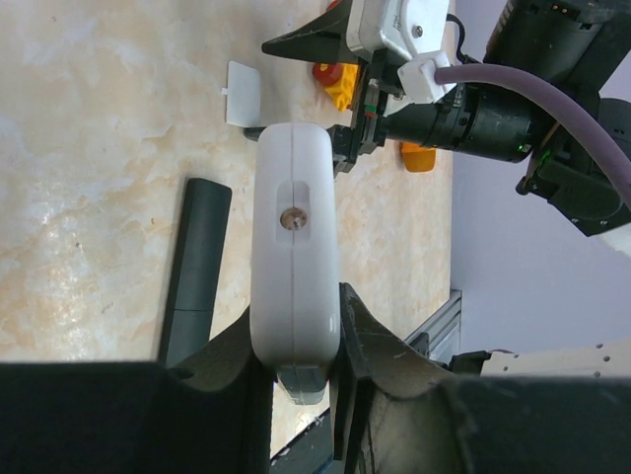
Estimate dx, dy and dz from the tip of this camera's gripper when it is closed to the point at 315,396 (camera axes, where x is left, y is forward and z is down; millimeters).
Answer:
(-2, -32, 24)

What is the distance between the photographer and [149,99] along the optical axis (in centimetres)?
27.7

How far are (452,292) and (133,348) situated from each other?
0.742 m

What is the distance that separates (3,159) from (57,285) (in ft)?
0.240

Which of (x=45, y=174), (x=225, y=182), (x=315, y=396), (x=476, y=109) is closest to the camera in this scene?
(x=315, y=396)

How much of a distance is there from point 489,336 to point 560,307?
0.152 m

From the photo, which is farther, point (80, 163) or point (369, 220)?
point (369, 220)

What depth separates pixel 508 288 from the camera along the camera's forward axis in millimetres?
856

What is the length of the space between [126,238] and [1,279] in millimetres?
73

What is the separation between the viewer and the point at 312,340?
84 millimetres

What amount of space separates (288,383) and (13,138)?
0.678ft

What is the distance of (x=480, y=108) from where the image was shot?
0.922 feet

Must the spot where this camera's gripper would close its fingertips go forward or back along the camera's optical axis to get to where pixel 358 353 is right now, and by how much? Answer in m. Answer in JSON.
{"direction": "back", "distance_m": 0.056}

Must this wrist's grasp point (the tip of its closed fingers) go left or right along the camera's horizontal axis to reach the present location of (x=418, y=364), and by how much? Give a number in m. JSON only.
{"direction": "right", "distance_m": 0.024}

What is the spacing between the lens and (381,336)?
106mm

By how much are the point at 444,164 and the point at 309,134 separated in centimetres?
72.3

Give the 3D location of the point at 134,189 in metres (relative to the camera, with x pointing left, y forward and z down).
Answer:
(0.118, 0.274, -0.031)

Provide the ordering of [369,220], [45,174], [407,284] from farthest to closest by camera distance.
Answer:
[407,284] > [369,220] > [45,174]

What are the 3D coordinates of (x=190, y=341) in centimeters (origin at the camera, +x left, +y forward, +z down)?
(9.1, 30.8, 7.6)

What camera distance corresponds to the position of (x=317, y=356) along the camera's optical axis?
0.085 metres

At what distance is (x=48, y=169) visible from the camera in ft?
0.754

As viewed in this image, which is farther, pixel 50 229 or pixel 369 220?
pixel 369 220

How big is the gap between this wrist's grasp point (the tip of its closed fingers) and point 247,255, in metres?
0.225

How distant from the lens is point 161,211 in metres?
0.292

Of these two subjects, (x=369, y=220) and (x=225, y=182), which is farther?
(x=369, y=220)

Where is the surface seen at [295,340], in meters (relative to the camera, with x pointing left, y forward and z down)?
(0.004, 0.084, 0.020)

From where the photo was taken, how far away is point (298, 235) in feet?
0.291
